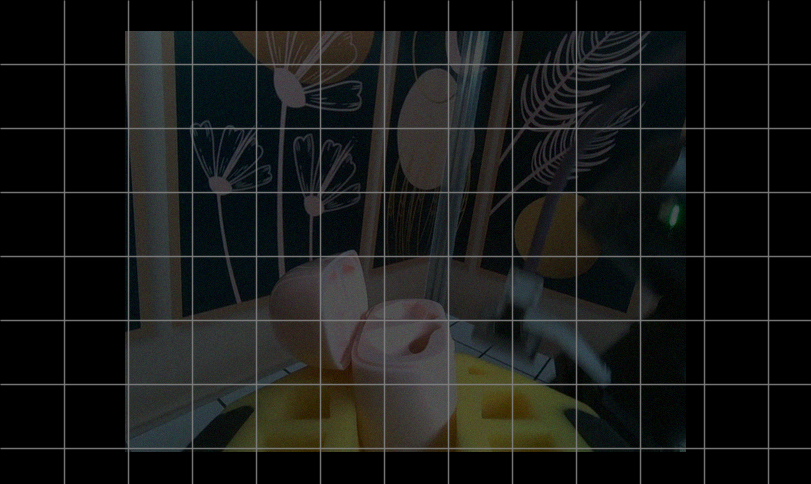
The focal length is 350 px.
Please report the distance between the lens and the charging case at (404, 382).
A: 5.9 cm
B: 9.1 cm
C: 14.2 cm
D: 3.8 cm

A: 5.9 cm

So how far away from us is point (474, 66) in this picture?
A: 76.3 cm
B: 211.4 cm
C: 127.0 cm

A: 76.3 cm

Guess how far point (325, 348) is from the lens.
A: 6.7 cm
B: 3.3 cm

A: 6.7 cm

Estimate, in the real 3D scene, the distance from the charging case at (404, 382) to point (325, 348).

1.8 cm

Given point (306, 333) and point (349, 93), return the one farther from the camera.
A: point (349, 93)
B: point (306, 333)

A: point (349, 93)

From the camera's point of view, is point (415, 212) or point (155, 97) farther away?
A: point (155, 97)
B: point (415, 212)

B: point (415, 212)

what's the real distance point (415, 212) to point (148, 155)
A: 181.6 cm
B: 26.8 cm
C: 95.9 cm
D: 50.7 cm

D: 50.7 cm

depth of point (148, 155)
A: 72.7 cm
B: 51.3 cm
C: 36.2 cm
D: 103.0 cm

C: 36.2 cm

